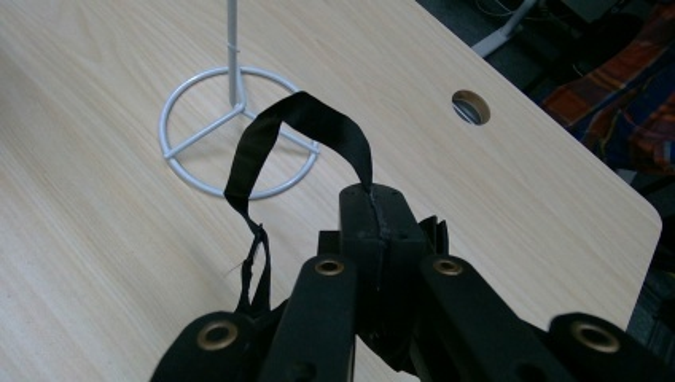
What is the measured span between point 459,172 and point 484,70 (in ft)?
0.539

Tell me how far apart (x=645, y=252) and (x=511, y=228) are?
0.168 m

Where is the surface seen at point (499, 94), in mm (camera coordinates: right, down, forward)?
(196, -116, 417)

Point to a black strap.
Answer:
(308, 109)

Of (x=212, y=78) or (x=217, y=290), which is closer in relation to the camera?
(x=217, y=290)

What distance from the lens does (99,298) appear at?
0.229m

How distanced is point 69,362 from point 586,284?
0.425m

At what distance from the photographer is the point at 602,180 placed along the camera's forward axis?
15.76 inches

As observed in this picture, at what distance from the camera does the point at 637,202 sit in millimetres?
400

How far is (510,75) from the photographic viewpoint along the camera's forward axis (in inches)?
56.15

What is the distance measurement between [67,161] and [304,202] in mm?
184

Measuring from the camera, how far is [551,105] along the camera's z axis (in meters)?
0.982

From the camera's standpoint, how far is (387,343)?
86 mm

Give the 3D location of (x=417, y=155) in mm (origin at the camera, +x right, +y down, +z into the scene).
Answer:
(81, -35, 346)

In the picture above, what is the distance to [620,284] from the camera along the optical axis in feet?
1.128

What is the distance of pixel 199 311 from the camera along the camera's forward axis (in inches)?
9.46

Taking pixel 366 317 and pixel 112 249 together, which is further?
pixel 112 249

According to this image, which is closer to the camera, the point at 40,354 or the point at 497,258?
the point at 40,354
